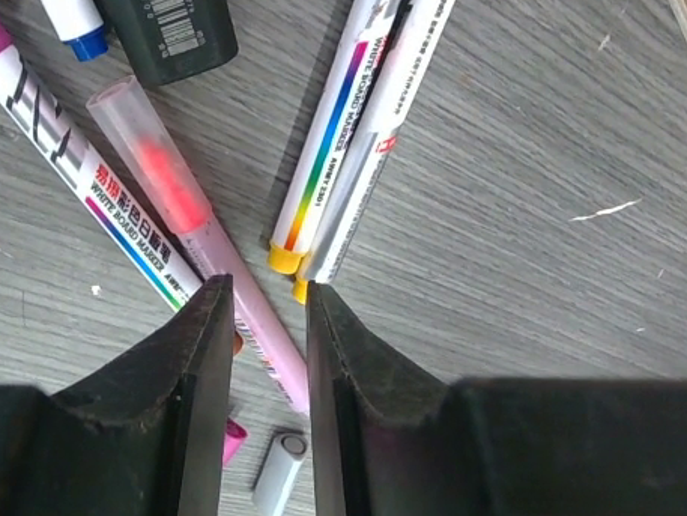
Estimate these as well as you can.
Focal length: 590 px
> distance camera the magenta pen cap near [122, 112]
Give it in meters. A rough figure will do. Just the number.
0.13
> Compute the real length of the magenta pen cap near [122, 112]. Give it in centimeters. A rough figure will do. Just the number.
4
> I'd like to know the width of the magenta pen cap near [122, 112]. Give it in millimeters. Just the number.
12
